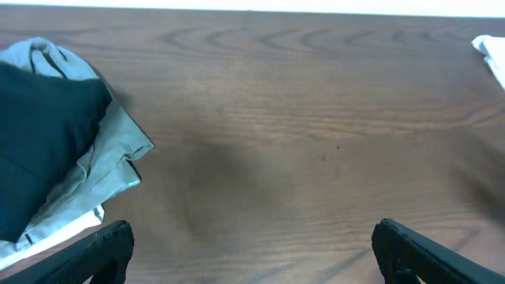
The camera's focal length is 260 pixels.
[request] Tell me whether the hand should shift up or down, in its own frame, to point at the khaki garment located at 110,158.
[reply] down
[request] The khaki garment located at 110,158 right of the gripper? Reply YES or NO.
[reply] NO
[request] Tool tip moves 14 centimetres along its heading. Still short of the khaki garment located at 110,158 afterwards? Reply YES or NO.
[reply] YES
